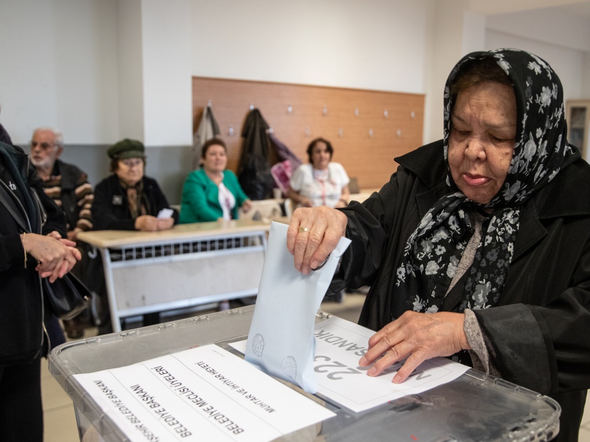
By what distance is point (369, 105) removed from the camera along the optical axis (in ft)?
23.0

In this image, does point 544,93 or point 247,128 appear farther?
point 247,128

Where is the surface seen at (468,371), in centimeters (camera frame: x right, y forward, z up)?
(27, 86, -23)

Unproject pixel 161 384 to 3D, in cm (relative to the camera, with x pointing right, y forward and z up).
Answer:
(-19, 78, -23)

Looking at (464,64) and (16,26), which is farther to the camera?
(16,26)

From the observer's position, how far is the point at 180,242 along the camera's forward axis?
358 cm

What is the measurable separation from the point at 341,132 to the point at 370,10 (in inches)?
61.9

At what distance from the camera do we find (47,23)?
4.79 meters

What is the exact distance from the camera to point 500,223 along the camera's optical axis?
1039mm

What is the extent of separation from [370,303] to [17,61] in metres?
4.58

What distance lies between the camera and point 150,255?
3579mm

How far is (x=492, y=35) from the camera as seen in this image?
324 inches

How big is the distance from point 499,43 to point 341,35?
3.06m

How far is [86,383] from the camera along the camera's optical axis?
78 cm

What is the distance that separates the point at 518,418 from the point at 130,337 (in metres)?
0.67

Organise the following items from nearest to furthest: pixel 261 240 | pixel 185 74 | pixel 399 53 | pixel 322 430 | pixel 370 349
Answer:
pixel 322 430
pixel 370 349
pixel 261 240
pixel 185 74
pixel 399 53

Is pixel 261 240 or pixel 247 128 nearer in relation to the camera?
pixel 261 240

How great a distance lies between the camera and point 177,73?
5.08m

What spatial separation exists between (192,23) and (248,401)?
5148 mm

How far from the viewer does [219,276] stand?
380 cm

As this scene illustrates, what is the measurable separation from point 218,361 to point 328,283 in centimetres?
21

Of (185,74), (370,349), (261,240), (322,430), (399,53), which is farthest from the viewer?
(399,53)

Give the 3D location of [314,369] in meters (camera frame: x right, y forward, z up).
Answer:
(0.03, 0.86, -0.23)
